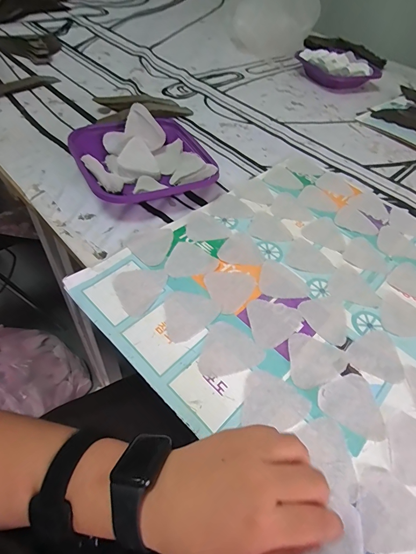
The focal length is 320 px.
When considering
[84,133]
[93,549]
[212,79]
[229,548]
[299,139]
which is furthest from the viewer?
[212,79]

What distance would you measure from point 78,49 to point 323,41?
698 millimetres

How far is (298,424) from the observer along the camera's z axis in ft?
0.95

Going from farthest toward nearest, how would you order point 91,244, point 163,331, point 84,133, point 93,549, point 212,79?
1. point 212,79
2. point 84,133
3. point 91,244
4. point 163,331
5. point 93,549

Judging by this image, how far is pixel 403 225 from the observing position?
0.49 m

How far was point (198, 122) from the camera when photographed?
2.028 feet

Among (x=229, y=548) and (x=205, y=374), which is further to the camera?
(x=205, y=374)

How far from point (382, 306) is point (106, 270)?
328 mm

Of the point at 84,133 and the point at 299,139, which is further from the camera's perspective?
the point at 299,139

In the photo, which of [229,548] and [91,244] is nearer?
[229,548]

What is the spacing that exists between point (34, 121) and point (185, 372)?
1.804 feet

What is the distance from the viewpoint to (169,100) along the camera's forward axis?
670 millimetres

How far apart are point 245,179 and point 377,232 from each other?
0.22 meters

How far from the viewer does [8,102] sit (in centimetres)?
62.0

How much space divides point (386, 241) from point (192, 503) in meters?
0.41

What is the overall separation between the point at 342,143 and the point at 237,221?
33.8 centimetres

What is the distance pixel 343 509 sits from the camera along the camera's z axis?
0.815 feet

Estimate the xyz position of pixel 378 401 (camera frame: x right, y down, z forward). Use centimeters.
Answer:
(16.3, 12.0, 30.9)

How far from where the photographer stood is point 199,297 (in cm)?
36.2

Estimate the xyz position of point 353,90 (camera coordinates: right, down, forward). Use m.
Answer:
(0.369, -0.471, 0.816)

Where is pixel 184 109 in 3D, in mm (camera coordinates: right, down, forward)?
(-48, -338, 651)

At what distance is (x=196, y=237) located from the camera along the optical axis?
1.384 ft

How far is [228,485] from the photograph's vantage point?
0.20 meters
